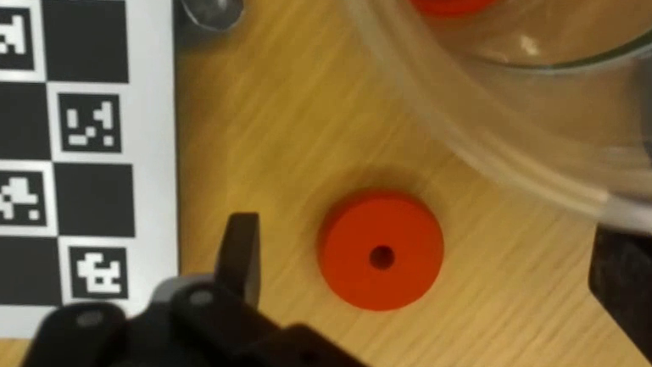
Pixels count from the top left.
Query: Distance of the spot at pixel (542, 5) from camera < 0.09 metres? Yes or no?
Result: No
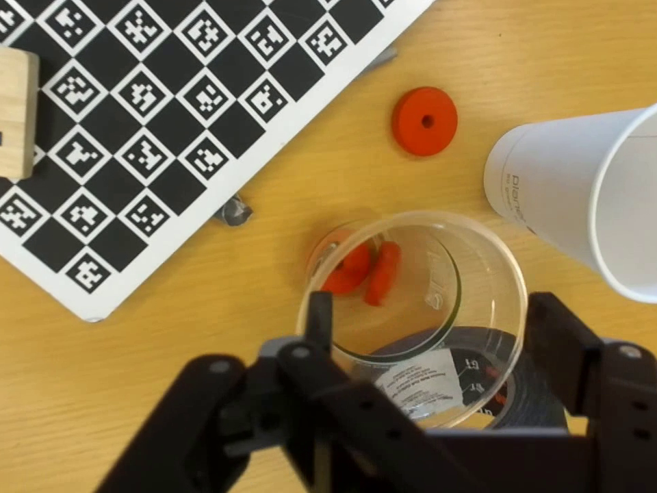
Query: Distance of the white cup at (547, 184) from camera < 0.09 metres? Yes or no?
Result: No
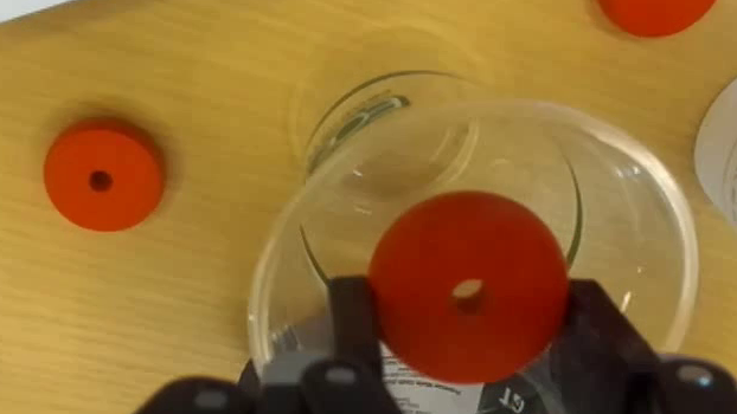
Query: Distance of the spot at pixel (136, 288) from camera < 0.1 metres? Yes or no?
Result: No
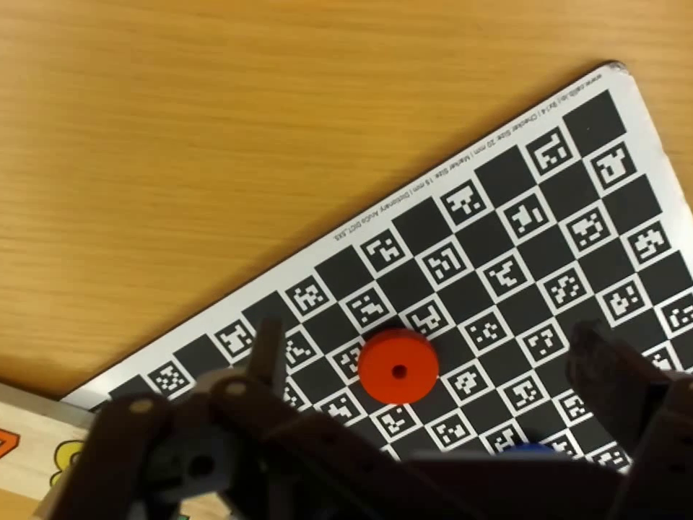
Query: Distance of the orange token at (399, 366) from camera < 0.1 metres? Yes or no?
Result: No
